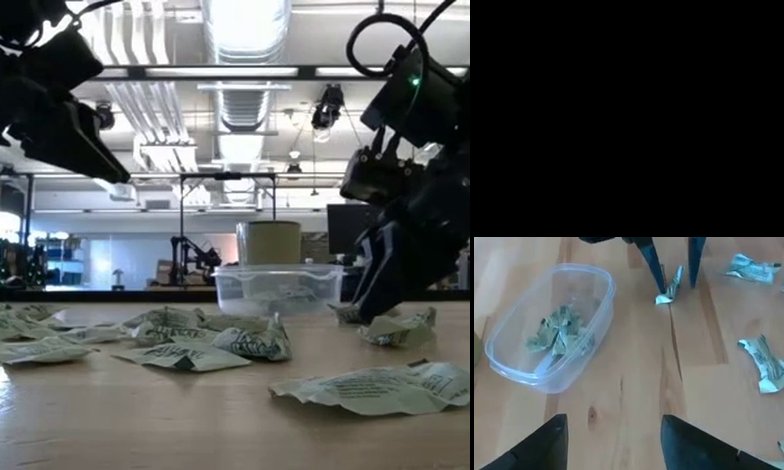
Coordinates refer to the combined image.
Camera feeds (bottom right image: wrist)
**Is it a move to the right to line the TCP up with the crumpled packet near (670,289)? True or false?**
True

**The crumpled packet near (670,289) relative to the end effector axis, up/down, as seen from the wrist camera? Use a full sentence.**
The gripper's vertical error to the crumpled packet near (670,289), expressed in its own frame, is 4.0 cm up.

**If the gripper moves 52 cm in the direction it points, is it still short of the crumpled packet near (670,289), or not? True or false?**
False

